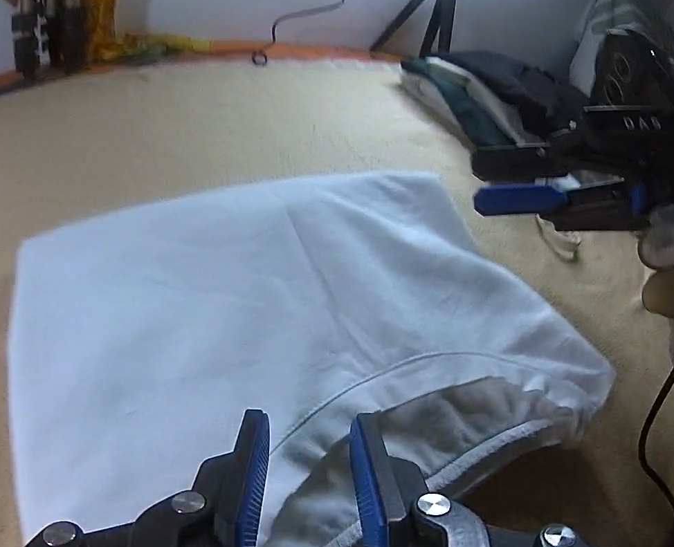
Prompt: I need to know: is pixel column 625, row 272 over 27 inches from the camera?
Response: No

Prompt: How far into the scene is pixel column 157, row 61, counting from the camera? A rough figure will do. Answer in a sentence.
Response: Along the camera's viewing axis, pixel column 157, row 61 is 37 centimeters out.

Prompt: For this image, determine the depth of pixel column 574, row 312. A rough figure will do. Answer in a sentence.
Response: Seen from the camera, pixel column 574, row 312 lies at a depth of 28 centimeters.

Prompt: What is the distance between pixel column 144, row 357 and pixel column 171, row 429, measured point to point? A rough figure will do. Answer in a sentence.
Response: Pixel column 144, row 357 and pixel column 171, row 429 are 3 centimeters apart.

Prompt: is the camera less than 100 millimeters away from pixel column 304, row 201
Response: No

